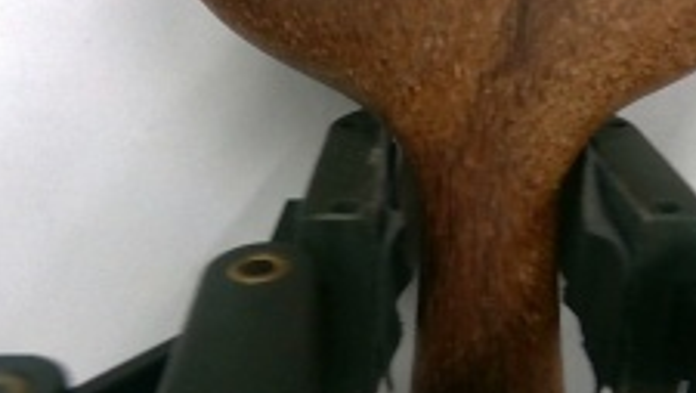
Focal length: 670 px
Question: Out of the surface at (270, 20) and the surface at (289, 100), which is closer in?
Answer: the surface at (270, 20)

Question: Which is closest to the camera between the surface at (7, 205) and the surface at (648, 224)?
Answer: the surface at (648, 224)

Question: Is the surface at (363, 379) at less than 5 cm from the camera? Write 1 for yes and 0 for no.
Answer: 0

